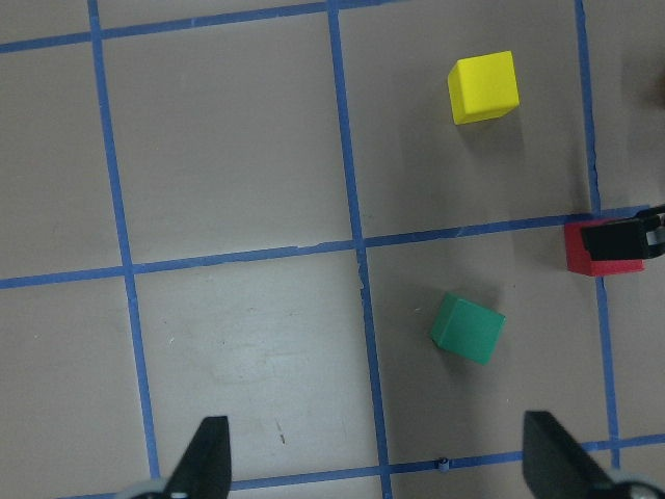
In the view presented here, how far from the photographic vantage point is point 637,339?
493mm

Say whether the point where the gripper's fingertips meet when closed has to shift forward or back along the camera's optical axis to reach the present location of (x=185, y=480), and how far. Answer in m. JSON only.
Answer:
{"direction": "back", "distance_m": 0.049}

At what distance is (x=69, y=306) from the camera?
497mm

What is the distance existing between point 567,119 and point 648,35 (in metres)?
0.114

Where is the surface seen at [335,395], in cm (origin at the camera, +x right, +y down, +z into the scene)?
(0.0, 14.9, 49.9)

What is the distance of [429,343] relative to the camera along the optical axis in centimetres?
49.5

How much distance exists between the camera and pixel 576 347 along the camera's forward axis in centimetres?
49.4

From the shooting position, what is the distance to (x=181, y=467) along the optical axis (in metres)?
0.116

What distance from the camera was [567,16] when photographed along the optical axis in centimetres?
47.6

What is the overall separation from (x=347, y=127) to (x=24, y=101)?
1.076ft

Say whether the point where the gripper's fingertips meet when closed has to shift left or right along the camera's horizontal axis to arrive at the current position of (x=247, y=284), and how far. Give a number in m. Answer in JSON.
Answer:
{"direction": "left", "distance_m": 0.102}

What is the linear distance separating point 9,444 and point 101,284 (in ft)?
0.652

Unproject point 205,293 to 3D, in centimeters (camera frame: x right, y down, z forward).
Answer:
(-13.3, 4.3, 49.5)

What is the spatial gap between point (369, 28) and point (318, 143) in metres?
0.124

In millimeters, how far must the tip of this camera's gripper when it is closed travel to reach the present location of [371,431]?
365

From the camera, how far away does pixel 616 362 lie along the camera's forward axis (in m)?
0.494

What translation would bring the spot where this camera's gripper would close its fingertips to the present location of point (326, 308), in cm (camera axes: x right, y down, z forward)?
(-2.1, 0.1, 33.4)

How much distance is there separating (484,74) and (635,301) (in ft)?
0.912

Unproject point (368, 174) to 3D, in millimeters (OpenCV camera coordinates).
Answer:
(33, -78, 486)

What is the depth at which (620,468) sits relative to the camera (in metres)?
0.500

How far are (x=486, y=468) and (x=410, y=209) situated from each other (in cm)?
28.1

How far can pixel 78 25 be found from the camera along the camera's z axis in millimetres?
481
